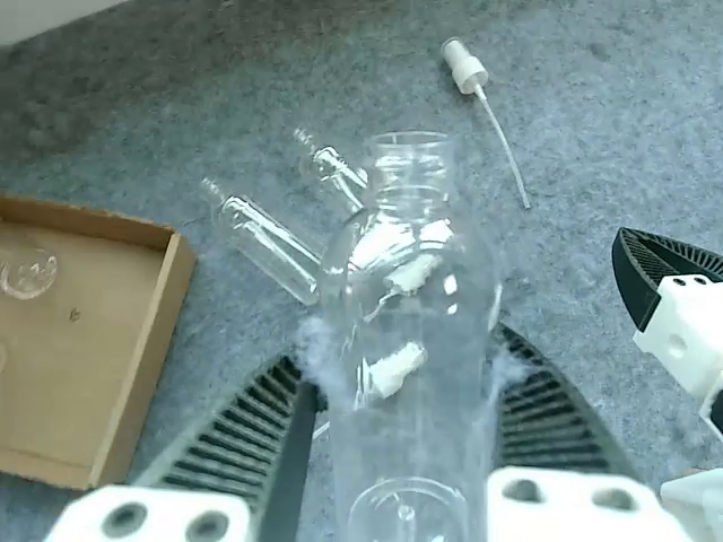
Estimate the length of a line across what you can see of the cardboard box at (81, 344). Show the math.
Actual size ≈ 16.2 cm
Opposite edges: (61, 487), (100, 211)
Size in the image = √((100 - 61)² + (487 - 211)²) = 279 px
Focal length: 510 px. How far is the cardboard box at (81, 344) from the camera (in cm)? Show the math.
Depth = focal length · actual size / size in the image = 510 · 16.2 / 279 = 29.6 cm
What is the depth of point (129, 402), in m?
0.30
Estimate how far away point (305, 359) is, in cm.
11.8
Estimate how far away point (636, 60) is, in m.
0.40
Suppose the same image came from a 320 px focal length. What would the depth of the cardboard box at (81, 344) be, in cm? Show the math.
Depth = focal length · actual size / size in the image = 320 · 16.2 / 279 = 18.6 cm
